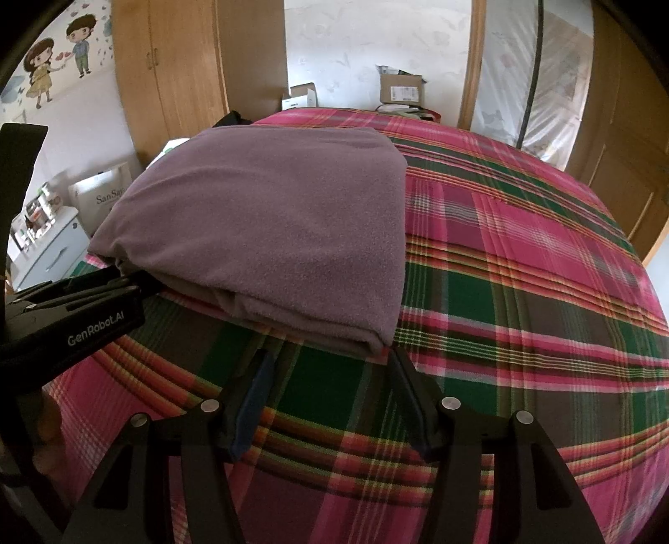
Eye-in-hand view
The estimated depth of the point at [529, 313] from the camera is fourteen centimetres.
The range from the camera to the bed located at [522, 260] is seventeen centimetres.
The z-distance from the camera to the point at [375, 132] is twenty-two centimetres.
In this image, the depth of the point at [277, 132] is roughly twenty centimetres.
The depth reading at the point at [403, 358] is ten centimetres.
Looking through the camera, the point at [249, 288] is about twelve centimetres away.
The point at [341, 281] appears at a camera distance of twelve centimetres.
